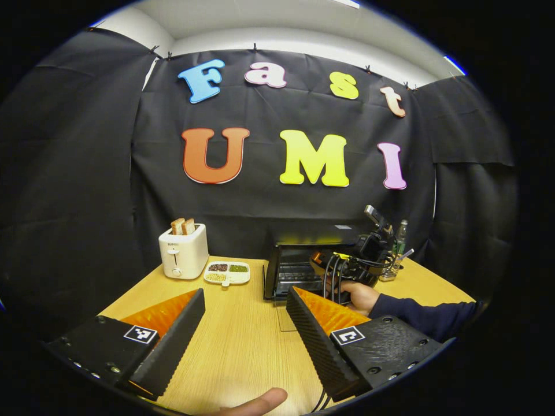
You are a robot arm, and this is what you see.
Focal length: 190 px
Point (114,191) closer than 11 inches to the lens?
Nope.

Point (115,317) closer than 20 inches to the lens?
Yep.

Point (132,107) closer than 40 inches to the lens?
Yep.

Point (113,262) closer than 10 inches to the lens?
Nope.

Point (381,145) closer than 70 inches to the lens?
Yep.

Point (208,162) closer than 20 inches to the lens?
Nope.

